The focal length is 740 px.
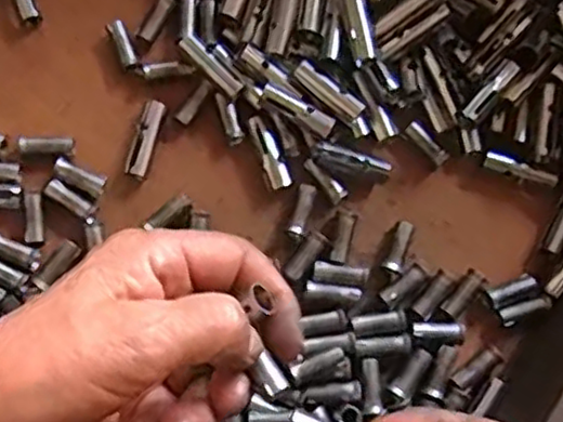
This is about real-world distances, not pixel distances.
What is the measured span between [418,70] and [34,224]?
0.638 ft

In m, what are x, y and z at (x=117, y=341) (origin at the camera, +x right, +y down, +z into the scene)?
(-0.049, 0.039, 0.220)

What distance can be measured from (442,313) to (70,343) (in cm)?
19.1

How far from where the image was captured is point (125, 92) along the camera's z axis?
14.13 inches

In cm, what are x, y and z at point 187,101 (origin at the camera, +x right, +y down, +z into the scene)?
(-4.6, -5.3, 35.7)

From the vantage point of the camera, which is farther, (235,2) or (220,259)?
(235,2)

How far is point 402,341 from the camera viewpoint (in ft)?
1.121

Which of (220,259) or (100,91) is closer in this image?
(220,259)

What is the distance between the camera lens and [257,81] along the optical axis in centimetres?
35.5

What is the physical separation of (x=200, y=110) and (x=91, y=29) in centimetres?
6.9

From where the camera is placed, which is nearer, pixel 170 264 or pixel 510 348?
pixel 170 264

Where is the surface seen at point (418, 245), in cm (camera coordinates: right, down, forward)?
(6.6, 1.6, 35.9)

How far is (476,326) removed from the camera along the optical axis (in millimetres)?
356

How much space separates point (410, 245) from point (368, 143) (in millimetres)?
54

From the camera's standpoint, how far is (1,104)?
356 millimetres

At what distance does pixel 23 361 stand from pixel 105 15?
0.205 meters

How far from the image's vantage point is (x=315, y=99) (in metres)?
0.357

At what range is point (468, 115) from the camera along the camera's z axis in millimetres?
344

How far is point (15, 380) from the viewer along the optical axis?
21.6 cm

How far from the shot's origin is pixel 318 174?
1.160ft

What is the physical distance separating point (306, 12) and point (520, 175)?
0.129 m
